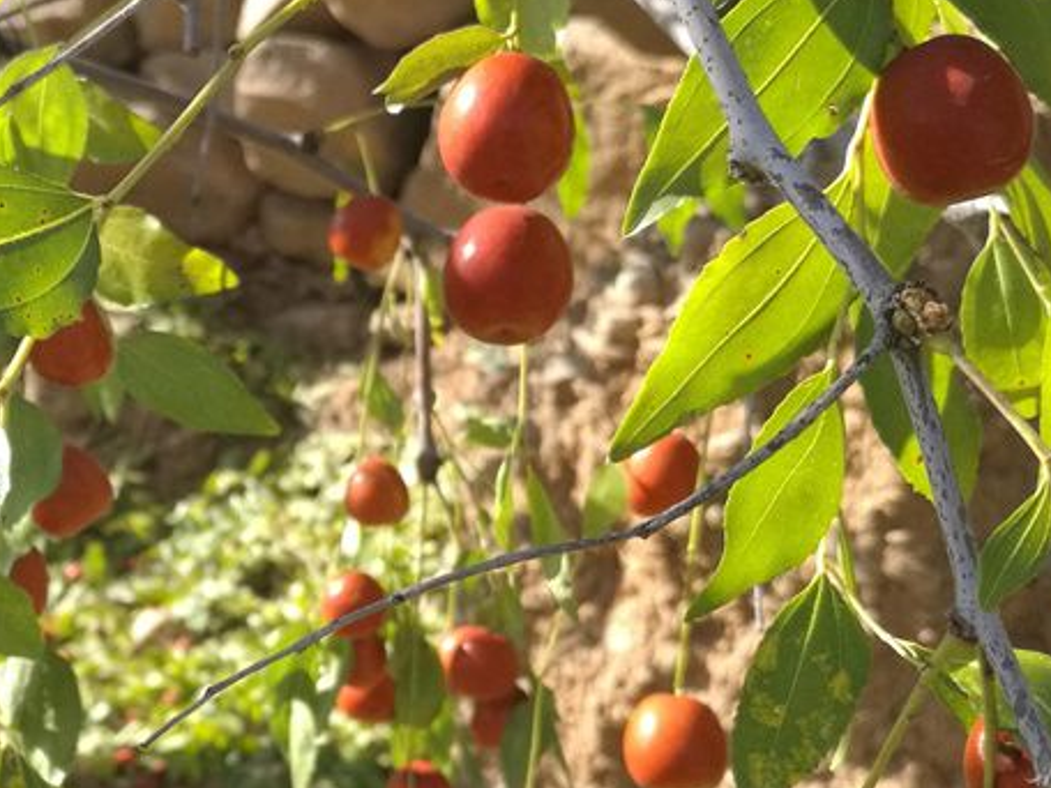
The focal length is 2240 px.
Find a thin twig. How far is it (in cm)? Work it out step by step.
Position in the image: (528, 556)
Endpoints: (134, 743), (881, 349)
Apparent size = √((881 − 134)² + (743 − 349)²) = 845 px
Physical size ≈ 9.0 cm
Depth = focal length × physical size ÷ apparent size = 2240 × 9.0 ÷ 845 = 23.9 cm
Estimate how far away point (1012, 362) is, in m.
0.361
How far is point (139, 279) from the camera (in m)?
0.401
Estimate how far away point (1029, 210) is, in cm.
36.3
